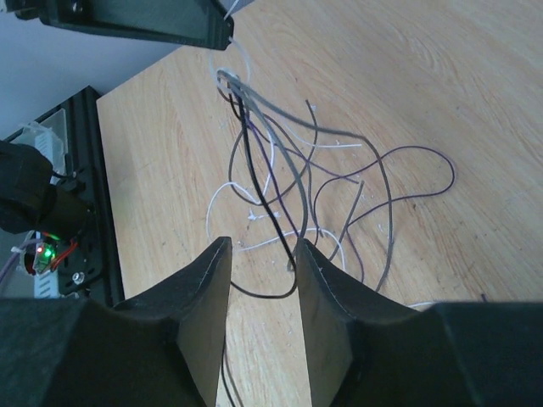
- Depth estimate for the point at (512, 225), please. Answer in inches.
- 11.5 in
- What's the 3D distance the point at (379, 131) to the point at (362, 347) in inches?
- 14.2 in
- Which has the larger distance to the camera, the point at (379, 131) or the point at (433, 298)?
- the point at (379, 131)
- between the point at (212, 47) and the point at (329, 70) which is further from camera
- the point at (329, 70)
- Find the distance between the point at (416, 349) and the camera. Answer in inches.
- 1.6 in
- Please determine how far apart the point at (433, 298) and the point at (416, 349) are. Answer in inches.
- 11.1 in
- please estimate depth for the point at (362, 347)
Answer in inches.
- 2.0 in
